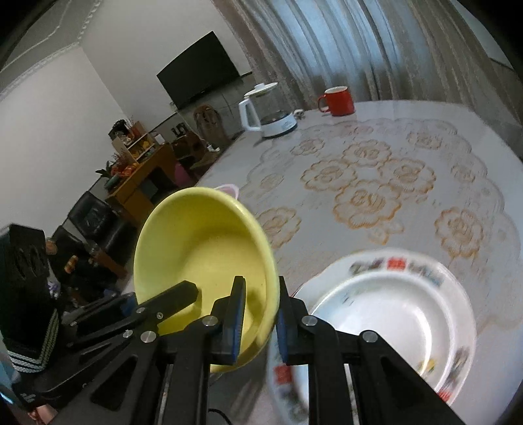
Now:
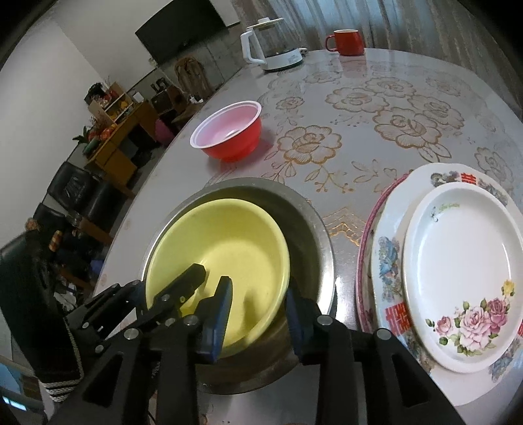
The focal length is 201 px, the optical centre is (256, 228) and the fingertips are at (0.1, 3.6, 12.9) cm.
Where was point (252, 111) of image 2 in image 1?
[230, 195]
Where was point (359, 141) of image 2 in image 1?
[314, 225]
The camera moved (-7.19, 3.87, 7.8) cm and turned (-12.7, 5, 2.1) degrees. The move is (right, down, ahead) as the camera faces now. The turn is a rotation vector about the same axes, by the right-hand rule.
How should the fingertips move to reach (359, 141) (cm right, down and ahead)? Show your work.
In image 1: (314, 225)
Lens distortion: too large to triangulate
Depth: about 21.8 cm
Right of the camera: about 13.2 cm
Down from the camera: about -11.3 cm
From the fingertips = (right, down, depth) - fingertips = (13.2, -11.3, 21.8) - (0.1, 3.6, 12.9) = (13.1, -14.9, 8.9) cm
Between the fingers? no
